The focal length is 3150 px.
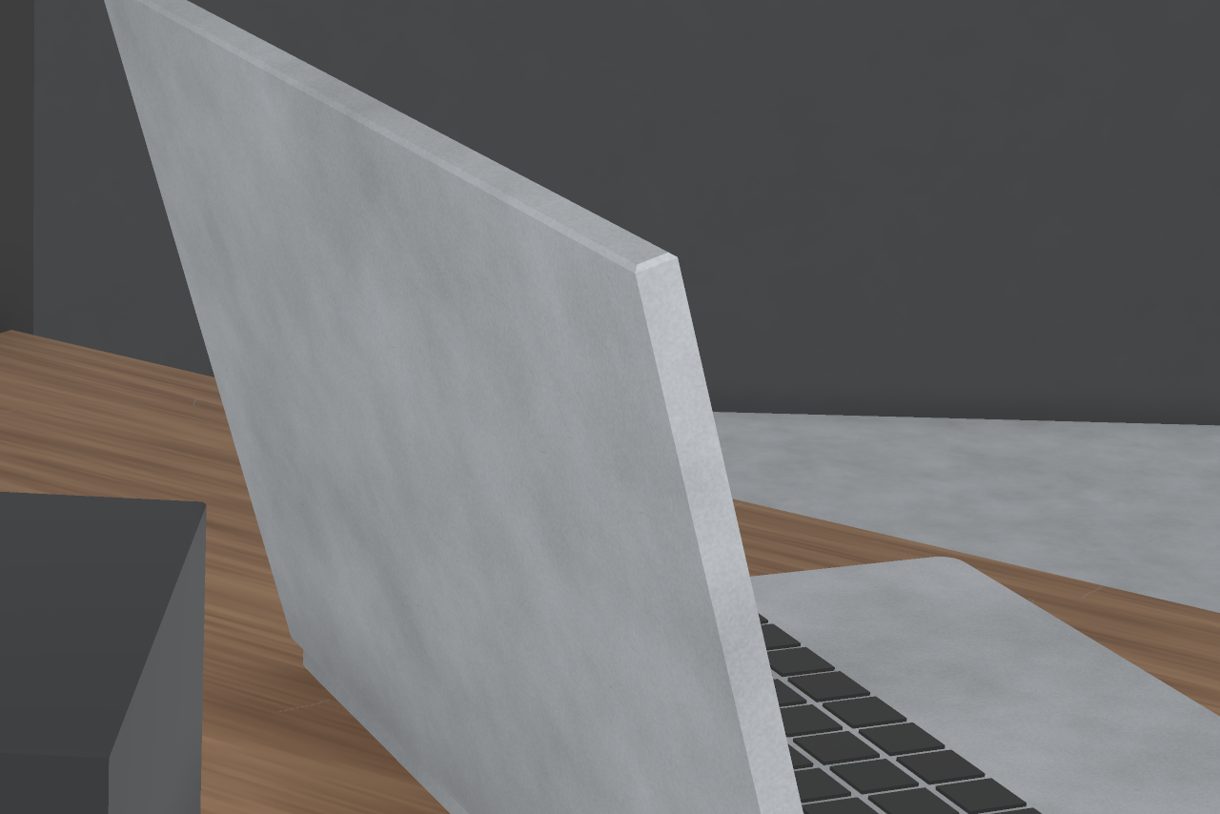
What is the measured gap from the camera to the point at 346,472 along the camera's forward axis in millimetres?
738

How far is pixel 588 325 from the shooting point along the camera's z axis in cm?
54.8

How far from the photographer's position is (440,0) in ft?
10.944

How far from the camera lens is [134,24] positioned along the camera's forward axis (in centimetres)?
76.6

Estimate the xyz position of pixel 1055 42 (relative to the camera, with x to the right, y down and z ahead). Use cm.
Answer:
(48.2, -39.5, 340.9)

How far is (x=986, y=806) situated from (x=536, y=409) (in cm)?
21.9

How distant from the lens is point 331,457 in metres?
0.746

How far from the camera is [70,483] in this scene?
1.002 m

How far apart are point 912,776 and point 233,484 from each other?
0.311 m

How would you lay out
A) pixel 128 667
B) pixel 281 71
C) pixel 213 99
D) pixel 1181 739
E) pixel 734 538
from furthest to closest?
1. pixel 1181 739
2. pixel 213 99
3. pixel 281 71
4. pixel 128 667
5. pixel 734 538

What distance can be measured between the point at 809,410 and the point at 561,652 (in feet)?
9.443

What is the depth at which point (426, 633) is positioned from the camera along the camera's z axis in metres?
0.725

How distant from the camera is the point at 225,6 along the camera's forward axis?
3.317m

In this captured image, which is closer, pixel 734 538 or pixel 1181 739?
pixel 734 538

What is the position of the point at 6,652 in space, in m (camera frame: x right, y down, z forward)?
(-0.120, 0.049, 0.626)

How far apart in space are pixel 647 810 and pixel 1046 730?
0.715 feet

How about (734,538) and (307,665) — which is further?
(307,665)

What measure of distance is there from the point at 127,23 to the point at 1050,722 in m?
0.295

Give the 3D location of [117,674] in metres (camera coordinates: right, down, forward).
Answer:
(-0.097, 0.052, 0.618)

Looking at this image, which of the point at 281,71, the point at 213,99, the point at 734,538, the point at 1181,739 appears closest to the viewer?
the point at 734,538

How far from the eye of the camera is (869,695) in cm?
82.8

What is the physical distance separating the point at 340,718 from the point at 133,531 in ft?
0.456
